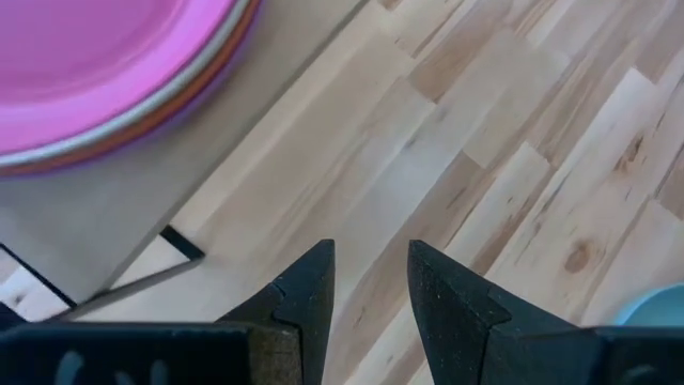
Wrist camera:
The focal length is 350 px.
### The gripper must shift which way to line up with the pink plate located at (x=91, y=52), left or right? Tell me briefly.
The pink plate? left.

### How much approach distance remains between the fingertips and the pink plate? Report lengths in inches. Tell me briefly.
1.6 inches from the fingertips.

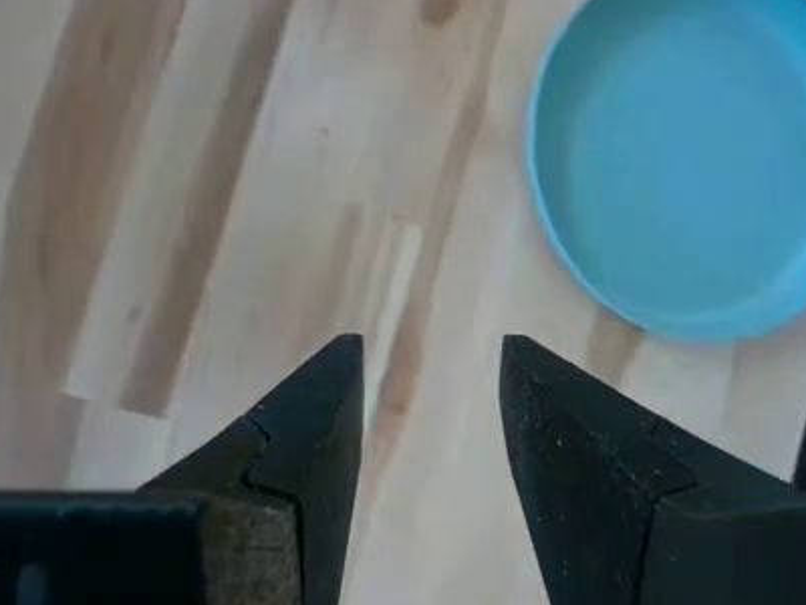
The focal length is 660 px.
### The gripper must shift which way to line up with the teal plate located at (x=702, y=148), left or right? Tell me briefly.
The teal plate? right.

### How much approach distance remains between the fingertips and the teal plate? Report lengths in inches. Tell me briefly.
9.1 inches from the fingertips.

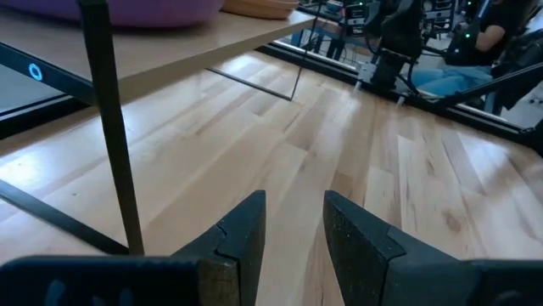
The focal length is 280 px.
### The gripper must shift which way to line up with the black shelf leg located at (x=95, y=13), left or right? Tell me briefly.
The black shelf leg located at (x=95, y=13)? left.

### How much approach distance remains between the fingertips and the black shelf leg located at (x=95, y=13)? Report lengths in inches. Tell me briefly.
0.5 inches from the fingertips.

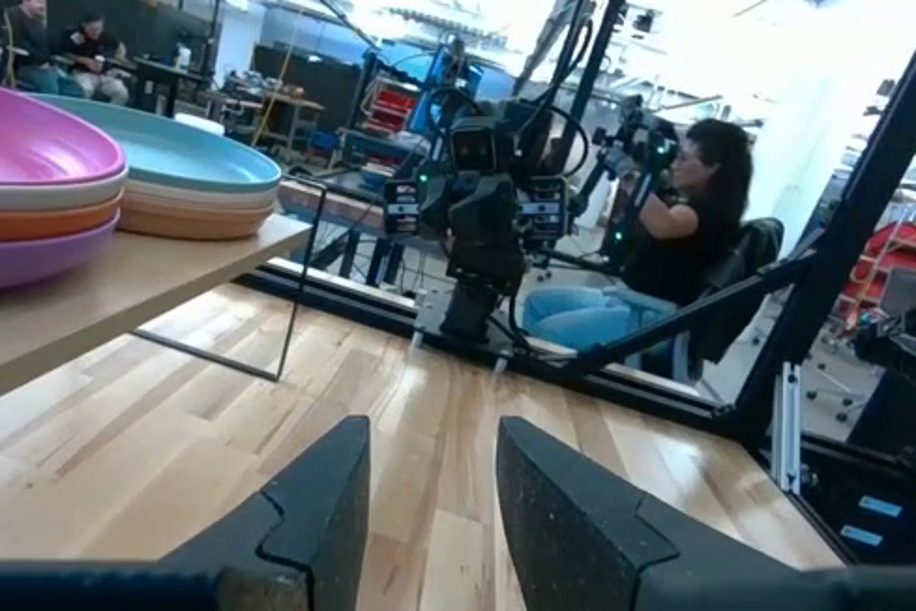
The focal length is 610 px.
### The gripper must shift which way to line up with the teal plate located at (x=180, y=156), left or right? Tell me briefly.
The teal plate? left.

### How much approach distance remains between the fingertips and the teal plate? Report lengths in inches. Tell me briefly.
15.0 inches from the fingertips.

